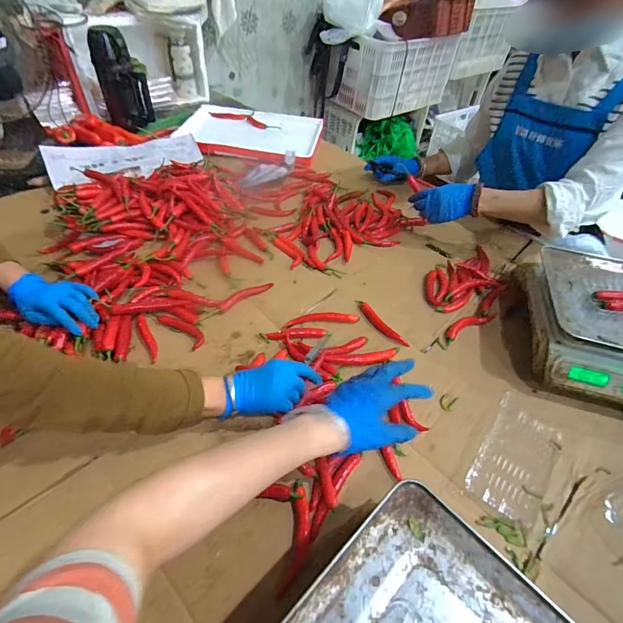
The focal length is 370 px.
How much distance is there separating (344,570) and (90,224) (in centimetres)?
76.6

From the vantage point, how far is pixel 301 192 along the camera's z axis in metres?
1.017

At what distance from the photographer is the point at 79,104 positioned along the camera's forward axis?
47.95 inches

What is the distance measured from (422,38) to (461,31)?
0.265 meters

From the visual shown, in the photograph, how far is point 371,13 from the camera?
5.555ft

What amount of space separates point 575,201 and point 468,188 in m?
0.203

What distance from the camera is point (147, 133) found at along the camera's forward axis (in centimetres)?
119.1

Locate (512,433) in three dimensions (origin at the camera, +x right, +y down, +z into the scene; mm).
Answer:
(308, 186, 566)

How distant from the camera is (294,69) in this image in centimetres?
194.1

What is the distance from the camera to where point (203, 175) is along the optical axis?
870mm

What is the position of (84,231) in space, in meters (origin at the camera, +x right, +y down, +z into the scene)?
(-0.487, -0.172, 0.793)

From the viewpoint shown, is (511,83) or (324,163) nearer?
(511,83)

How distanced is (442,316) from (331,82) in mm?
1702

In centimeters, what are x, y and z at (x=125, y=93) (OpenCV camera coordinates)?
(-58.3, -68.3, 115.8)

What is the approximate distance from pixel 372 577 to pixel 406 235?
0.751 metres

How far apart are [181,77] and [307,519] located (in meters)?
1.607

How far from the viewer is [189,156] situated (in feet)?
3.550

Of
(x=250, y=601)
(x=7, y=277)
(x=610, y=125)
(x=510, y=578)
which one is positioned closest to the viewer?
(x=510, y=578)

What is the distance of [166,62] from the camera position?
1395 mm

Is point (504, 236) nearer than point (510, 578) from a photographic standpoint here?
No

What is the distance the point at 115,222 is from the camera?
0.802 metres

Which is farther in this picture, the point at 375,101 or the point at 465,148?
the point at 375,101

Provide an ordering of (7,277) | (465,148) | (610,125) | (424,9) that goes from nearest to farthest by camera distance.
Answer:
(7,277) → (610,125) → (465,148) → (424,9)
